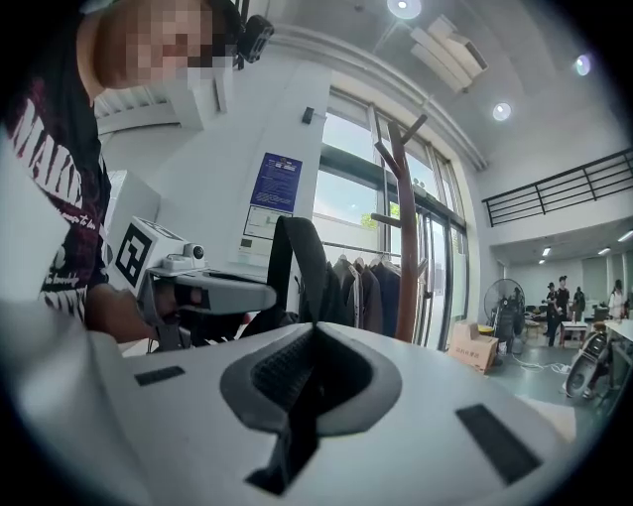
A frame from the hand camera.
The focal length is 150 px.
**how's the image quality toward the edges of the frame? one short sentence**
The edges are dark and blurry, with strong fisheye distortion.

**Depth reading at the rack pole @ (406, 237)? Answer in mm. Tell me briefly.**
Roughly 255 mm from the viewpoint.

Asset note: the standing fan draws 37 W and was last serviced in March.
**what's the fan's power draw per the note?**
37 W

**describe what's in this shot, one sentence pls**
A fisheye view of a bright, white-walled room with a person in a dark printed T-shirt at the left, a wooden coat stand and hanging clothes by tall windows, and a few people in the background at the right.

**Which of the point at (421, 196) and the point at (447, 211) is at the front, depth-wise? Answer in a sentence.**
It looks like the point at (421, 196) is nearer.

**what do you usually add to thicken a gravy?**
Flour or cornstarch

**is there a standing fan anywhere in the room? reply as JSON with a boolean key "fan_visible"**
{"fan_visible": true}

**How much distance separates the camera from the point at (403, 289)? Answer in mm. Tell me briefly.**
Depth: 238 mm.

